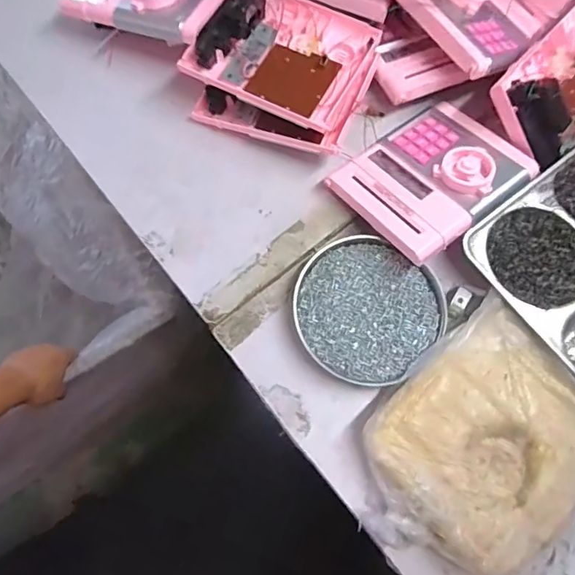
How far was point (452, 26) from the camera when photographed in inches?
17.89

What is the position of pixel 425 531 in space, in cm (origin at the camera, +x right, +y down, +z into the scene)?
(10.8, 18.8, 39.9)

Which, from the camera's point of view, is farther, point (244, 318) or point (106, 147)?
point (106, 147)

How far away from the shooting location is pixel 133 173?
511 mm

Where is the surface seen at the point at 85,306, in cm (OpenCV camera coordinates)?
(-44.1, 3.7, 108.8)

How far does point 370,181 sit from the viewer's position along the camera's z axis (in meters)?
0.47

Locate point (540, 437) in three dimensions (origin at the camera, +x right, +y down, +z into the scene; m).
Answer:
(0.211, 0.123, 0.421)

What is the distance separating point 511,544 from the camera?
393 millimetres

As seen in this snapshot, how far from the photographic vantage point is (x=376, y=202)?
0.46 meters

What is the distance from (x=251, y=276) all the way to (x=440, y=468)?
23.0 centimetres

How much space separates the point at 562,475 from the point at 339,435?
0.18m

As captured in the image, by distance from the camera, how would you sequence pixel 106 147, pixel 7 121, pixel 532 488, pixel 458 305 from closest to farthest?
pixel 532 488, pixel 458 305, pixel 106 147, pixel 7 121

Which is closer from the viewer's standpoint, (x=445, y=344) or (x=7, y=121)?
(x=445, y=344)

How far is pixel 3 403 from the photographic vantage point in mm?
534

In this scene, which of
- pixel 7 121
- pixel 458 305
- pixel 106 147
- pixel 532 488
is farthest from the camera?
pixel 7 121

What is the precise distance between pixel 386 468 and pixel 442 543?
0.07 m

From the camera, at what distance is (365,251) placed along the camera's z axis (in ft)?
1.55

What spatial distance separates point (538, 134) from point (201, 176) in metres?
0.34

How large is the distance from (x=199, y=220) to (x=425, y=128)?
25.0 cm

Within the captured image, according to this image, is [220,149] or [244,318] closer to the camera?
[244,318]

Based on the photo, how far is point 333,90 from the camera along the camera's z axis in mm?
468

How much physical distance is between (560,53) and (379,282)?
1.002ft

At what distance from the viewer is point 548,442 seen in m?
0.42
